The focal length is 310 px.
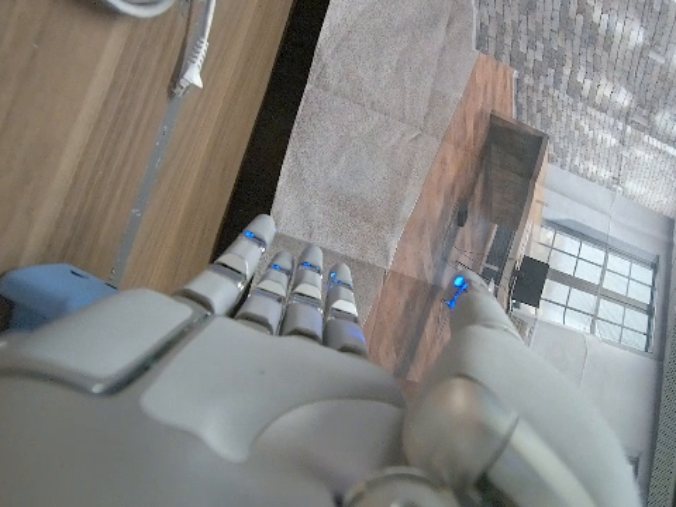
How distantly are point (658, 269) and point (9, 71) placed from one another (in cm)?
88.5

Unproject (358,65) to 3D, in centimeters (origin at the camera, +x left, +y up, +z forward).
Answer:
(-3.5, 27.9, 50.6)

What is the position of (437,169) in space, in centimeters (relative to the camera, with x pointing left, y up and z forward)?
(-16.9, 13.0, 51.7)

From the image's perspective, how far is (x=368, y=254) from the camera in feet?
1.615

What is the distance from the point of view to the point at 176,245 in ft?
1.133

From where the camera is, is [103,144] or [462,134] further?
[462,134]

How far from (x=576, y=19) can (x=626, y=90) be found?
162 millimetres

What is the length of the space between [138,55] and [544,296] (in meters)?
0.621

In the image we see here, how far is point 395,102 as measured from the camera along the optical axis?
1.681 feet

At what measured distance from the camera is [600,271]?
551mm

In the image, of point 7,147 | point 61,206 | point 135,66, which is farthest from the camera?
point 135,66

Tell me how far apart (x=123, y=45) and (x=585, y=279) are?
2.296ft

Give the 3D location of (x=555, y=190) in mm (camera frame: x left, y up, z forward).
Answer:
(-402, 106, 546)

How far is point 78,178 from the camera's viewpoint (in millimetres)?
183

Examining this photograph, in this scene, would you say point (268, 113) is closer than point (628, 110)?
Yes

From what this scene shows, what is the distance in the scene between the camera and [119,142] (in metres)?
0.208

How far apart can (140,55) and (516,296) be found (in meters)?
0.571

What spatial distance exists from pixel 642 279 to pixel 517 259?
11.11 inches

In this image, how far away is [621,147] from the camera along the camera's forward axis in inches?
22.50

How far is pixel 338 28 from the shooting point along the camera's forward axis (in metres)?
0.505

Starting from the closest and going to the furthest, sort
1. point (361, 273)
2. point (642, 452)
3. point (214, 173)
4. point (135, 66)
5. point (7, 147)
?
point (7, 147), point (135, 66), point (214, 173), point (361, 273), point (642, 452)

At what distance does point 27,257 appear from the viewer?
16.7cm
